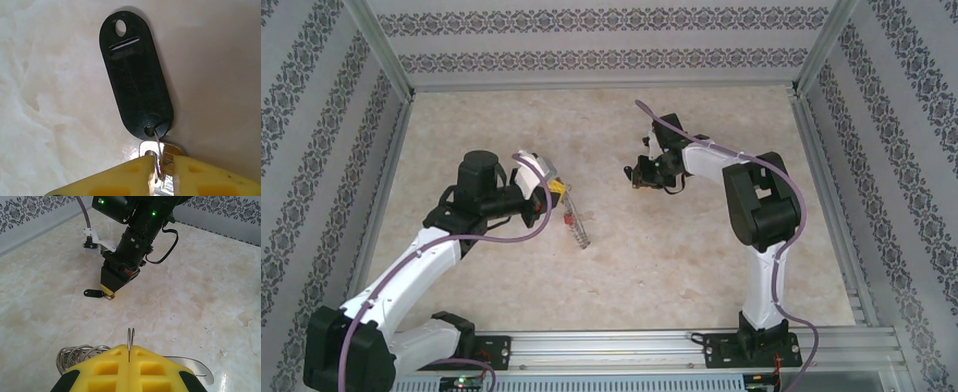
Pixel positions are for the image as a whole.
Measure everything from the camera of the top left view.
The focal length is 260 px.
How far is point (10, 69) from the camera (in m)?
0.132
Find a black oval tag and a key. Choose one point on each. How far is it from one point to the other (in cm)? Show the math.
Black oval tag: at (136, 77), depth ≈ 9.5 cm
Key: at (164, 183), depth ≈ 9.8 cm
Gap in the image plane ≈ 4.2 cm
Depth gap = 9.8 - 9.5 = 0.3 cm
Straight-line distance = sqrt(gap in the image plane^2 + depth gap^2) = sqrt(4.2^2 + 0.3^2) = 4.2 cm
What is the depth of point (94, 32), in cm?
10.3
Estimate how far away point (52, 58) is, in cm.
11.6
